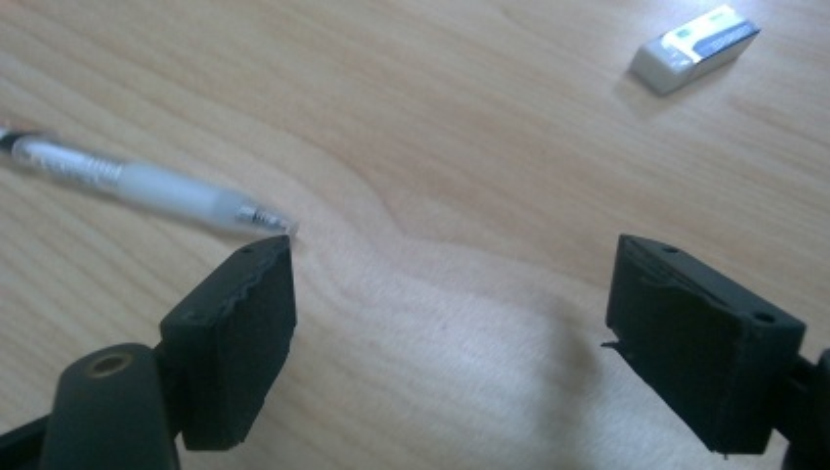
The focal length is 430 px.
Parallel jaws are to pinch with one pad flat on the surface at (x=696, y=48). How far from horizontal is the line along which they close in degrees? Approximately 89 degrees.
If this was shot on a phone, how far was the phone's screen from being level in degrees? Approximately 27 degrees.
